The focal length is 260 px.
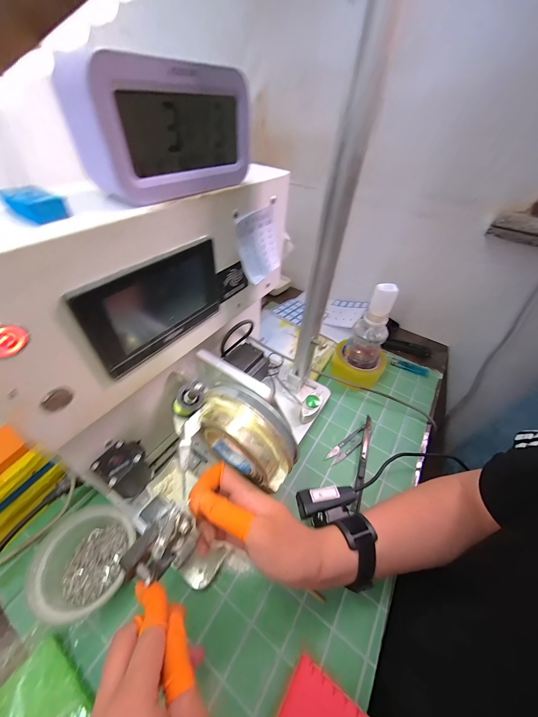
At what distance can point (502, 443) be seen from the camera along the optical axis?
567mm

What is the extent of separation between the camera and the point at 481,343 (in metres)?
0.58

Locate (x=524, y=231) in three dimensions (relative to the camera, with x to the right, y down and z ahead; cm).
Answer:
(40.1, -20.0, 40.6)

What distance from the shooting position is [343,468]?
0.41m

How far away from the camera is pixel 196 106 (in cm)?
19.8

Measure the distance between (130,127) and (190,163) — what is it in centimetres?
5.2

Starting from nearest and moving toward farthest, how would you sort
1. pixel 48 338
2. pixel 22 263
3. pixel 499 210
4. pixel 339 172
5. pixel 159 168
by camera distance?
pixel 22 263 < pixel 48 338 < pixel 159 168 < pixel 339 172 < pixel 499 210

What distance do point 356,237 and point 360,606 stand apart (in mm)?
644

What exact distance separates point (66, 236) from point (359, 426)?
46.0cm

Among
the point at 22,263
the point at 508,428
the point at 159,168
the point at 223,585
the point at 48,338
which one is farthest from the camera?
the point at 508,428

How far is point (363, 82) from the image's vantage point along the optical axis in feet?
0.89

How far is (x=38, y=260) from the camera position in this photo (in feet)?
0.51

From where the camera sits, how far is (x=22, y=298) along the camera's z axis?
156 millimetres

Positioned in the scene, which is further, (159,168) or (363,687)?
(363,687)

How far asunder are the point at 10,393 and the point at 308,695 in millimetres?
365

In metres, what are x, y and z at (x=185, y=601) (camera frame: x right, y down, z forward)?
(-0.095, 0.276, 0.294)

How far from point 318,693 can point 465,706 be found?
17.6cm

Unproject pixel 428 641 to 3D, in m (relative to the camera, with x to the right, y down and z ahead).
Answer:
(0.193, 0.342, 0.313)

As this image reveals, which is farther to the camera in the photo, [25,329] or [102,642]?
[102,642]

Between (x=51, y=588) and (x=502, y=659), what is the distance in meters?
0.51

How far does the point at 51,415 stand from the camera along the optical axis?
0.650 ft

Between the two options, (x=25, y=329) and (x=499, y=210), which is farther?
(x=499, y=210)

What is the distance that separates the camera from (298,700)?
9.48 inches
